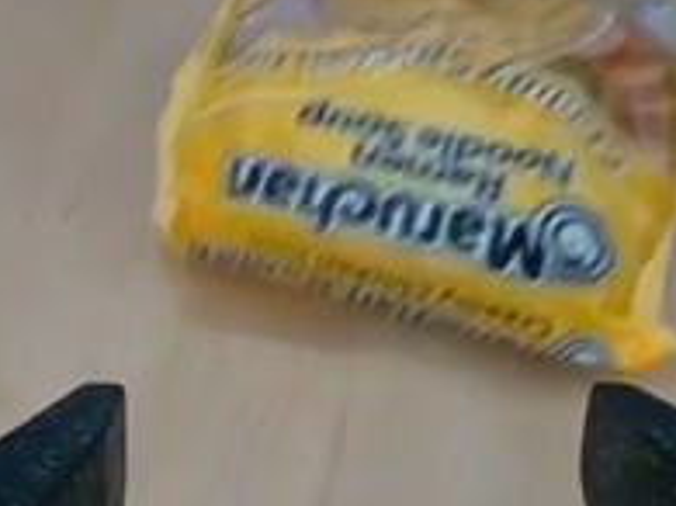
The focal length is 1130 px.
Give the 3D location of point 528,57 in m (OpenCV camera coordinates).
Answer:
(0.050, -0.052, 0.301)

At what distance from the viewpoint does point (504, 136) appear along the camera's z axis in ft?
0.938

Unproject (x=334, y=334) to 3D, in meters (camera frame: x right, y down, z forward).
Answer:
(-0.001, 0.021, 0.289)

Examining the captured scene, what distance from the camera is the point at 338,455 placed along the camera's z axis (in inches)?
10.64

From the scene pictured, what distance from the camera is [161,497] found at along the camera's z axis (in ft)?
0.855

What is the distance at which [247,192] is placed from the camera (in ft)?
0.912

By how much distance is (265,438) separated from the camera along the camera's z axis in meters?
0.271

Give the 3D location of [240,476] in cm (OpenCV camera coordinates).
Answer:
(-2.3, 5.3, 26.5)

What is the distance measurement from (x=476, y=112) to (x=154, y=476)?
0.121m

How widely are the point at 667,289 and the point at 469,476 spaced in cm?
7.8

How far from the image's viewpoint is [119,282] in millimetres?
295

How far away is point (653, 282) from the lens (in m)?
0.285

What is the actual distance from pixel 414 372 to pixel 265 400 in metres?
0.038

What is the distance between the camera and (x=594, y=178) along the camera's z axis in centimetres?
28.4

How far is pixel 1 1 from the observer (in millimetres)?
354
